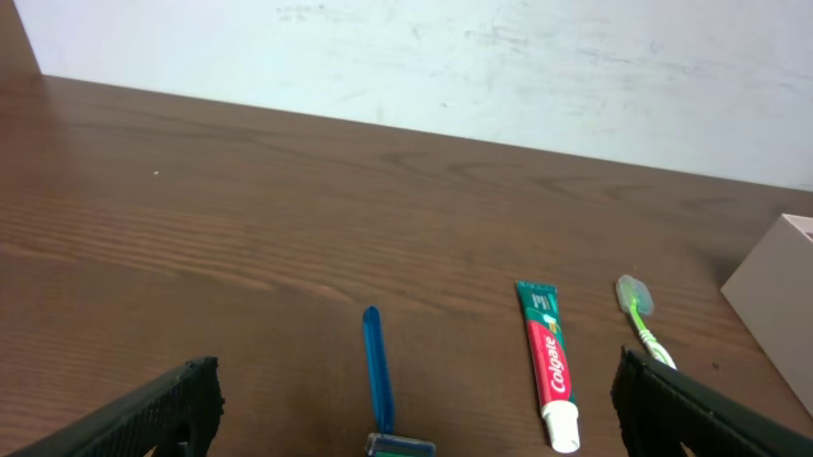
Q: Distance of the toothpaste tube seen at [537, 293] from the gripper fingertips? Answer in cm. Number only.
A: 26.8
